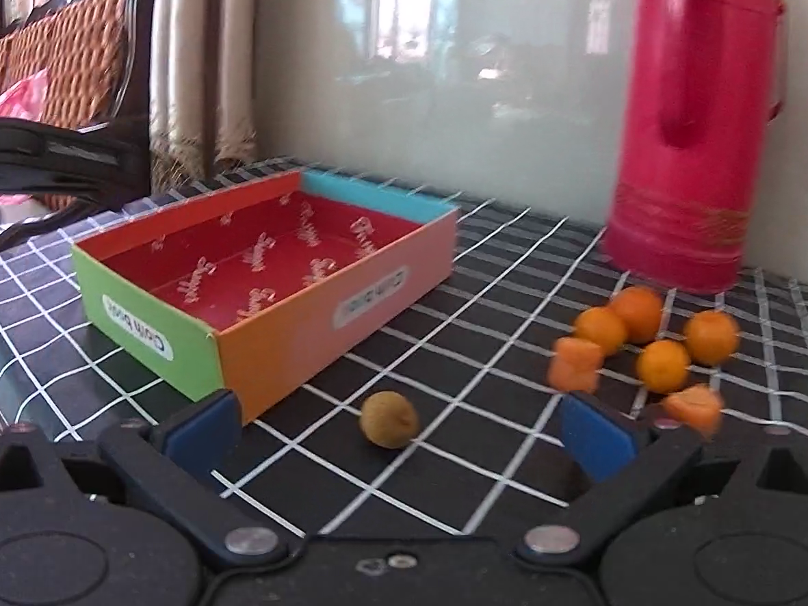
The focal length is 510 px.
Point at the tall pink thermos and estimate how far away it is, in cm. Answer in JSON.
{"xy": [694, 104], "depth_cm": 34.0}
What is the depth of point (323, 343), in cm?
27.2
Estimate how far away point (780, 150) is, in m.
0.42
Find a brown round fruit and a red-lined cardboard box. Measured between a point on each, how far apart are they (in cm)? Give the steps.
Brown round fruit: at (391, 419), depth ≈ 22.0 cm
Red-lined cardboard box: at (273, 282), depth ≈ 37.1 cm
Gap across the image ≈ 10.8 cm
Depth gap = 37.1 - 22.0 = 15.1 cm
Straight-line distance = sqrt(gap across the image^2 + depth gap^2) = sqrt(10.8^2 + 15.1^2) = 18.6 cm
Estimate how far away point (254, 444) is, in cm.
22.3
